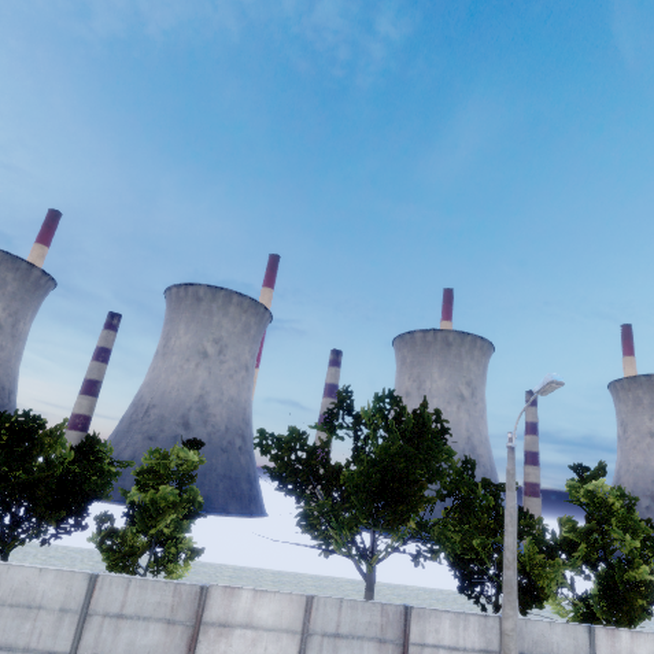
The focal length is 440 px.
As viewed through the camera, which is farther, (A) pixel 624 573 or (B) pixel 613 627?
(A) pixel 624 573

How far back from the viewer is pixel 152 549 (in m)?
17.0

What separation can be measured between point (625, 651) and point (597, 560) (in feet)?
11.5

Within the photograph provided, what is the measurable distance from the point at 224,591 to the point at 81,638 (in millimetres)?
3590

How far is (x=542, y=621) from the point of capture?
1253 cm

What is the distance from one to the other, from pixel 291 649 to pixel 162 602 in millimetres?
3714

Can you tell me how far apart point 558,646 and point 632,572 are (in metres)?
4.77

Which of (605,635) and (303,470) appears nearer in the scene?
(605,635)

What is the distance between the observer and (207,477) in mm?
78990

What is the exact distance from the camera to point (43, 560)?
29013mm

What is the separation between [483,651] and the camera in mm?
12081

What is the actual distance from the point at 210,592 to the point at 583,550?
45.0 ft

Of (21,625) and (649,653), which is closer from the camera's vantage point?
(21,625)

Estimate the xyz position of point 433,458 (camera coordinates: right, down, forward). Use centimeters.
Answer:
(430, 540, 1698)

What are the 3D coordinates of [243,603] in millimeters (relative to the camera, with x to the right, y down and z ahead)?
(-2276, 7795, 11985)

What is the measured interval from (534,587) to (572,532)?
3.16 m

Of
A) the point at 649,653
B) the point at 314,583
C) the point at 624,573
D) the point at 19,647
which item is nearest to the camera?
the point at 19,647

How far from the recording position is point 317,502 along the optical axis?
1696cm

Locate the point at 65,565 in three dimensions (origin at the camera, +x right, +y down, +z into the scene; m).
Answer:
(-16.53, 15.46, 28.26)

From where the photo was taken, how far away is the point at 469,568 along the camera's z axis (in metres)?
17.8

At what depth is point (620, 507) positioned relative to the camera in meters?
15.1

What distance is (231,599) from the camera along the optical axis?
11994 millimetres

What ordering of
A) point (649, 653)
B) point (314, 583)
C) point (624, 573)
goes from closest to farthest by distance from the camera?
point (649, 653), point (624, 573), point (314, 583)
